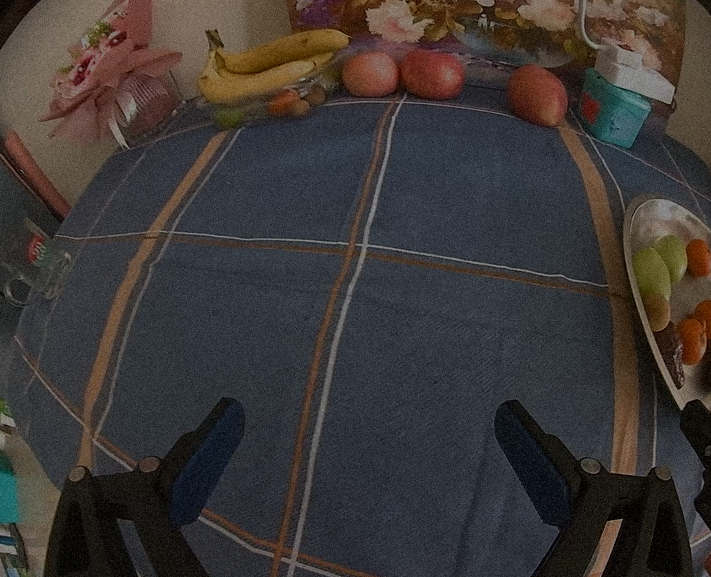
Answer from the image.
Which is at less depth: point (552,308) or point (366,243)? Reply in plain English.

The nearer one is point (552,308).

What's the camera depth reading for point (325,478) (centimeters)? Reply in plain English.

Depth: 14.6 centimeters.

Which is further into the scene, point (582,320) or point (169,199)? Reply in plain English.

Point (169,199) is farther.

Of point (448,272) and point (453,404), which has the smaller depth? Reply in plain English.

Going with point (453,404).

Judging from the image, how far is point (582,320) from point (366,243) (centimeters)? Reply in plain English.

Estimated: 16.6 centimeters.

